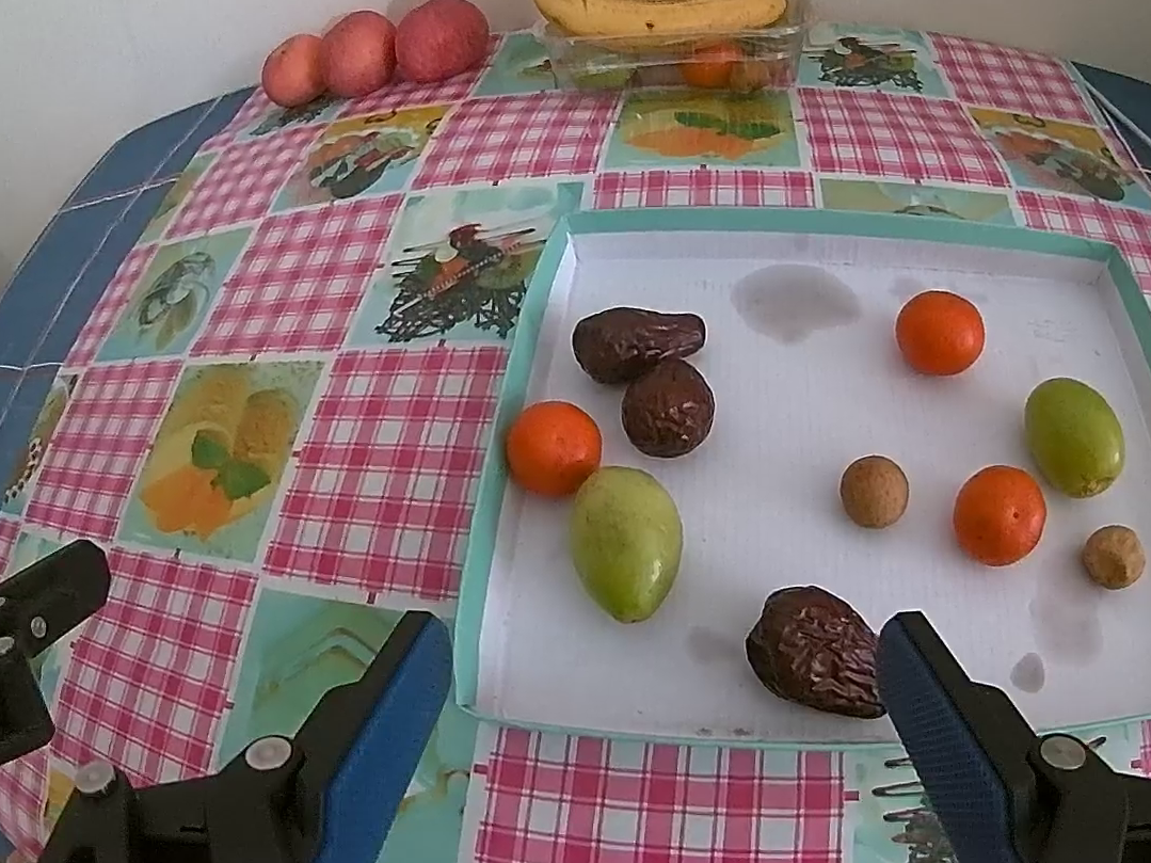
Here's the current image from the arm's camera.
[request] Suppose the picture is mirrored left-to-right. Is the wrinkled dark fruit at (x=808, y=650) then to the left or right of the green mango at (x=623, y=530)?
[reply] left
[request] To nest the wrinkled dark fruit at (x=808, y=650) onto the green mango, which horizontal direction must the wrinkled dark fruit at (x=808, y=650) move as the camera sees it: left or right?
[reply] left
